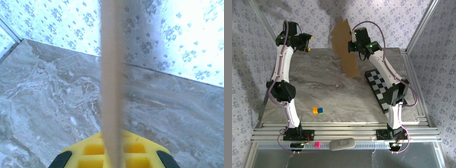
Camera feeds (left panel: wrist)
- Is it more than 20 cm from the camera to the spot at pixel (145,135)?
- yes
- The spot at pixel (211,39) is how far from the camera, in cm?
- about 30.3 cm
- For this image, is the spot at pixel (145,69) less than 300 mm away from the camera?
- no
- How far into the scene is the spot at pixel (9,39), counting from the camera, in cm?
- about 62.7 cm
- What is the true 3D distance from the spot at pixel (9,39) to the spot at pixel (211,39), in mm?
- about 777 mm
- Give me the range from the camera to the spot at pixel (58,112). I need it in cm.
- about 44.1 cm
